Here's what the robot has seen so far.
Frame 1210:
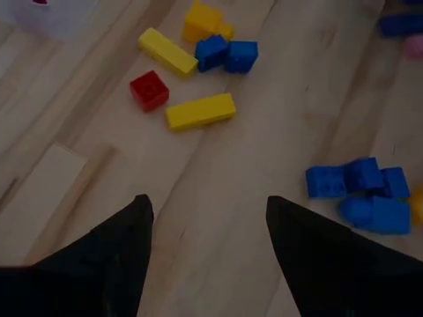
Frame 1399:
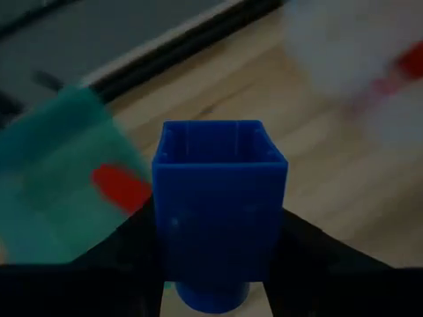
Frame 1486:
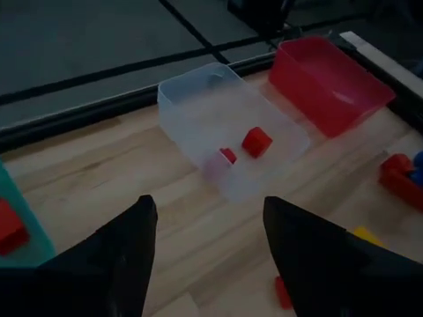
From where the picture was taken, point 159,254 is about 12 in away.
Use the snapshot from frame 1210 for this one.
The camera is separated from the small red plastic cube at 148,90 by 12 in.
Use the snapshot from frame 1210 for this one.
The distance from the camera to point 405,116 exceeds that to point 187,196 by 3 in.
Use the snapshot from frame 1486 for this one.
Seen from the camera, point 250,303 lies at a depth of 12 in.
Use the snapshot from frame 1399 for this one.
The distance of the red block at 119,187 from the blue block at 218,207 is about 8 in.
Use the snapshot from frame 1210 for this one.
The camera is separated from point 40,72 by 12 in.
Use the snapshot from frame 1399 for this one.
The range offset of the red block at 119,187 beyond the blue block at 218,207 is 7 in.
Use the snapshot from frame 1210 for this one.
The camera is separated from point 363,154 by 14 in.
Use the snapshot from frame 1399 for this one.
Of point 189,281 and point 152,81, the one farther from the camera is point 152,81.
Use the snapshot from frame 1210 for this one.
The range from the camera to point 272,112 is 14 in.
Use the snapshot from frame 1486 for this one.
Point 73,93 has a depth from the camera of 59 in.
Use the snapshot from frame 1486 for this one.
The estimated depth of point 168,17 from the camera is 88 in.
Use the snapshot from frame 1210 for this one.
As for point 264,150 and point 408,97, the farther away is point 408,97.
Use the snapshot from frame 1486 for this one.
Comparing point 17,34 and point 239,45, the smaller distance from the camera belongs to point 17,34.
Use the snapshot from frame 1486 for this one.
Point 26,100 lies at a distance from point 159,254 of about 58 in.
